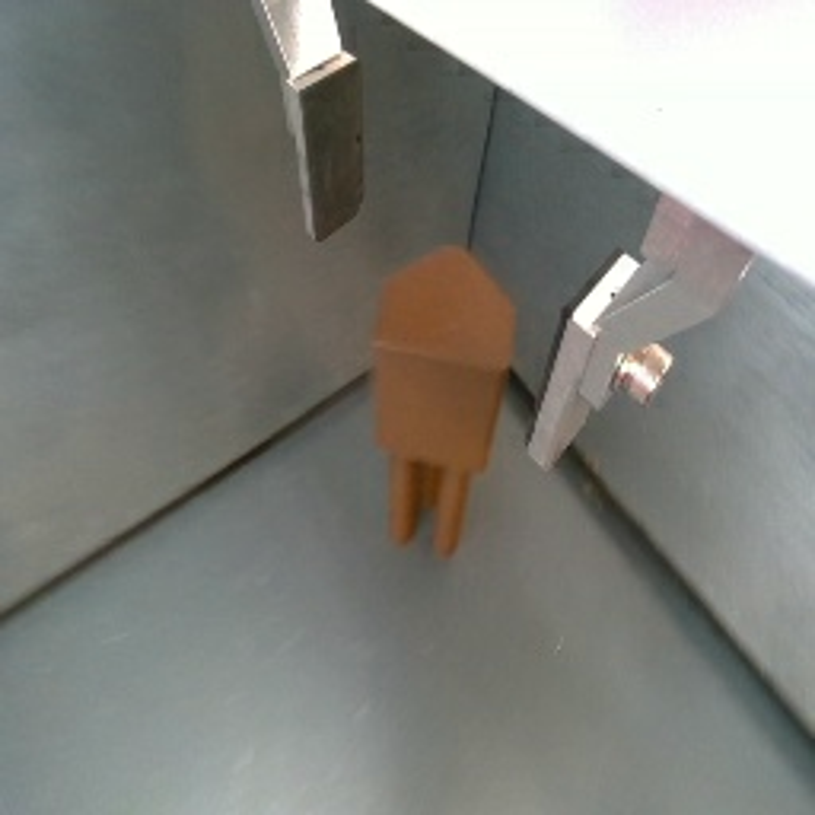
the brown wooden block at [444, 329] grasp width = 0.037 m
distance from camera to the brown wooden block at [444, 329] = 0.144 m
